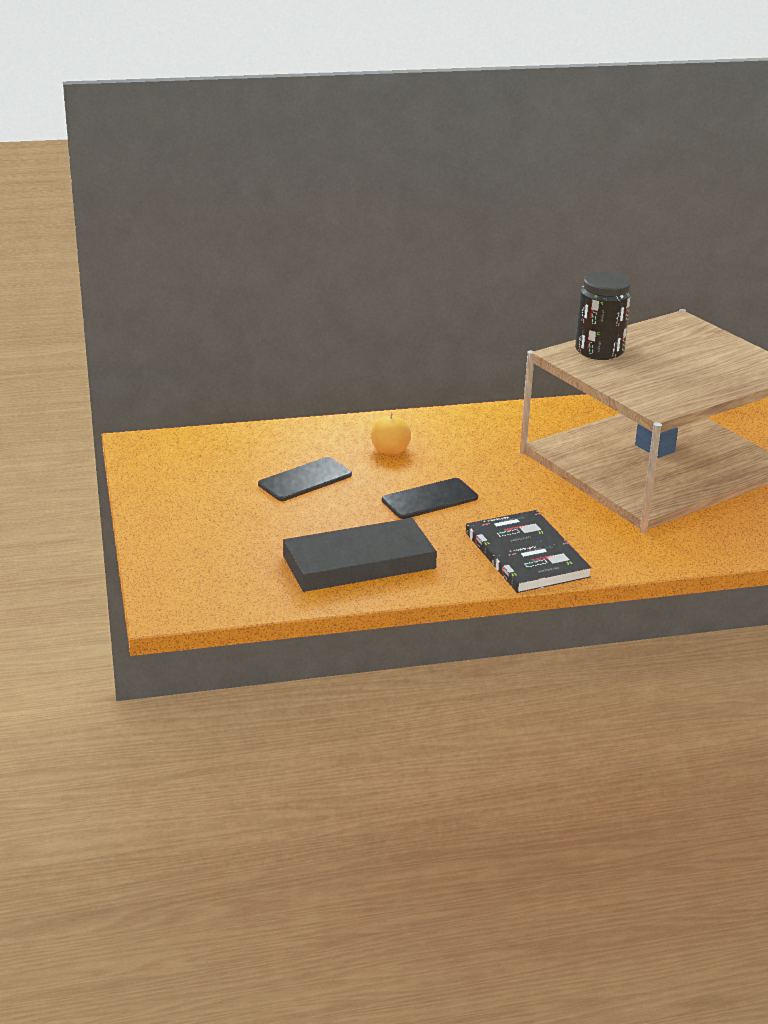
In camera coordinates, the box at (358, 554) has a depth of 2.1 m.
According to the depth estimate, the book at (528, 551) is 2.2 m from the camera.
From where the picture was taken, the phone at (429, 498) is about 2.3 m away.
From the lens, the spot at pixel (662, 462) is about 2.4 m away.
